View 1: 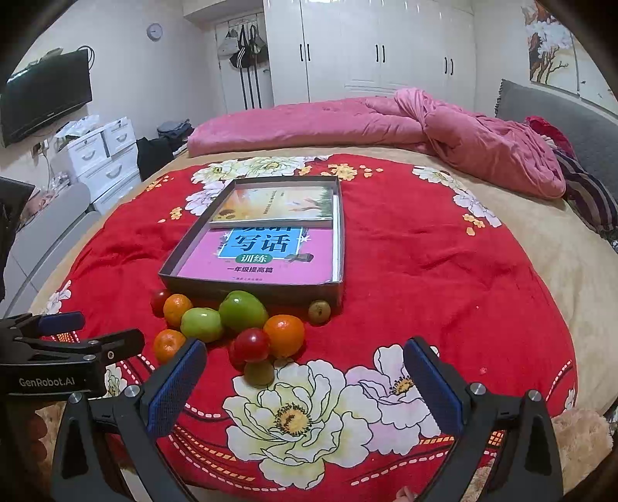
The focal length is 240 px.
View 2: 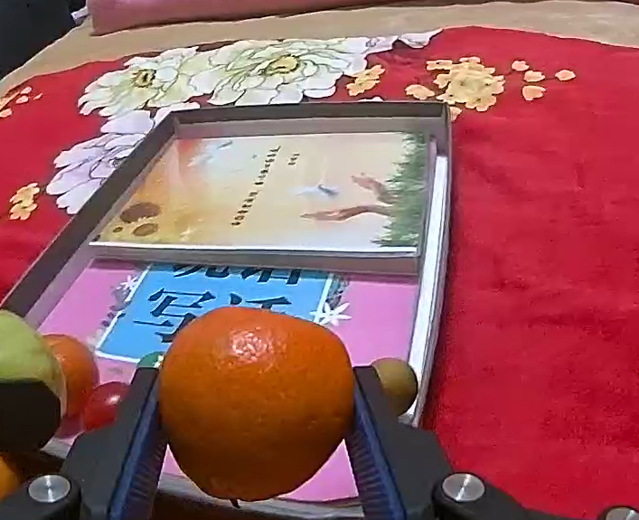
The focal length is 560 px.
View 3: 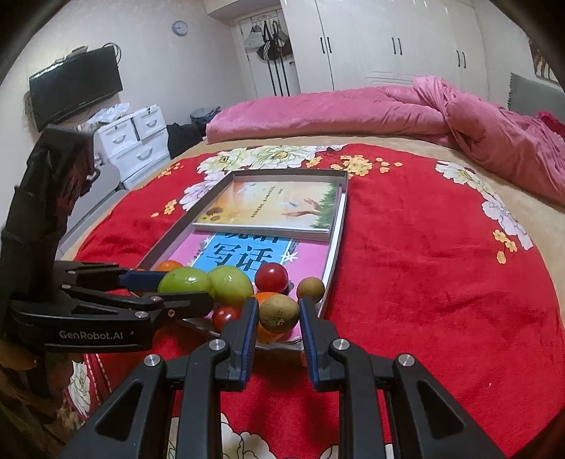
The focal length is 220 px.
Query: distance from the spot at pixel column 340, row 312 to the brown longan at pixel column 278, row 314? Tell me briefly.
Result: Around 3.7 in, point to point.
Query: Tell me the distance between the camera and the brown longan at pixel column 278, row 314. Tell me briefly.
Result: Somewhere near 4.3 in.
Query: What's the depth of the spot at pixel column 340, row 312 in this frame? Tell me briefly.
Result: Roughly 7.2 in from the viewpoint.
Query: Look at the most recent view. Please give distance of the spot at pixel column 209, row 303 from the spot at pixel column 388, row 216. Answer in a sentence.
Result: My estimate is 9.4 in.
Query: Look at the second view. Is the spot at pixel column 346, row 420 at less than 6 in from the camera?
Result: yes
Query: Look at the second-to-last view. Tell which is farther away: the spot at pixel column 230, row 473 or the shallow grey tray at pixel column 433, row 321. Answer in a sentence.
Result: That's the shallow grey tray at pixel column 433, row 321.
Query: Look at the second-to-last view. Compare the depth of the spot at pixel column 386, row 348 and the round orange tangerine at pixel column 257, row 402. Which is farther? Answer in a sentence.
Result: The spot at pixel column 386, row 348 is farther.
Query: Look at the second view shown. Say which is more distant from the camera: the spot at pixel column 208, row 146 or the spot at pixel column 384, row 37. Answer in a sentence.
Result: That would be the spot at pixel column 384, row 37.
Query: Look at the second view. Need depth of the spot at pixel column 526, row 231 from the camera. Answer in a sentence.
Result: It's 11.6 in away.
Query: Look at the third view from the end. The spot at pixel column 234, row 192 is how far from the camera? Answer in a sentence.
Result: It's 18.2 in away.
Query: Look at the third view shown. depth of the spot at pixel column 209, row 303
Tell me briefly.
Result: Depth: 5.8 in.
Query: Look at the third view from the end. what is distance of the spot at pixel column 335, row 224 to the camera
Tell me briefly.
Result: Roughly 14.0 in from the viewpoint.
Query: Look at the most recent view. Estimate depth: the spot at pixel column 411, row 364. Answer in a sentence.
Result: Its depth is about 2.4 in.
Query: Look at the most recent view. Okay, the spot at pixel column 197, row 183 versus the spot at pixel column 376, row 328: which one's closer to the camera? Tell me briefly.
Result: Going with the spot at pixel column 376, row 328.
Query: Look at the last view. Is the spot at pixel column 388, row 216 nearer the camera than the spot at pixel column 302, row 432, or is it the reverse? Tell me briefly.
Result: Going with the spot at pixel column 302, row 432.
